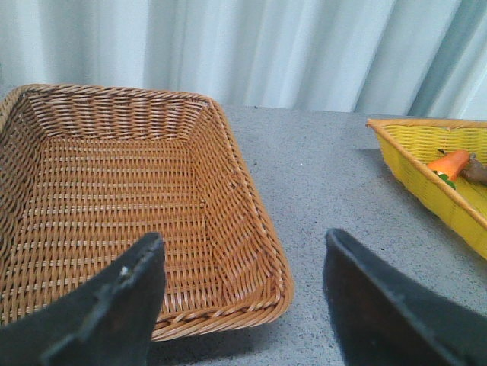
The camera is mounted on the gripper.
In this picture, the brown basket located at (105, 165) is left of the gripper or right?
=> left
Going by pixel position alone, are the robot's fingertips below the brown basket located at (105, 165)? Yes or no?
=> yes
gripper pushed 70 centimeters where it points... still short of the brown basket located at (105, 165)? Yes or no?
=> no
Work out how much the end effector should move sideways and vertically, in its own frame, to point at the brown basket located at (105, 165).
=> 15.2 centimeters to the left, 7.5 centimeters down
